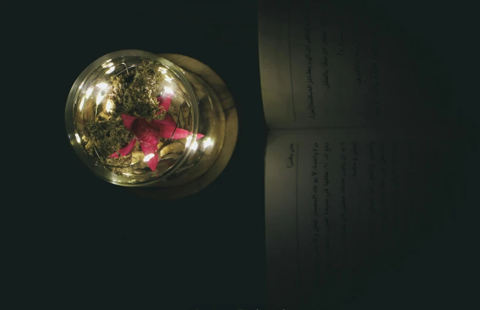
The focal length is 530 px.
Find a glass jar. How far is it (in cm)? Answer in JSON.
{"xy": [143, 121], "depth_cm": 37.2}
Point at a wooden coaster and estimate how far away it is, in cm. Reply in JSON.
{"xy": [228, 133], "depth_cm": 42.5}
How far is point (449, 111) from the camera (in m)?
0.407
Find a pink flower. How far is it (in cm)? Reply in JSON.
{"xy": [151, 133], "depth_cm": 37.2}
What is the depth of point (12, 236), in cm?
46.4
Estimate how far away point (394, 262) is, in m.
0.423
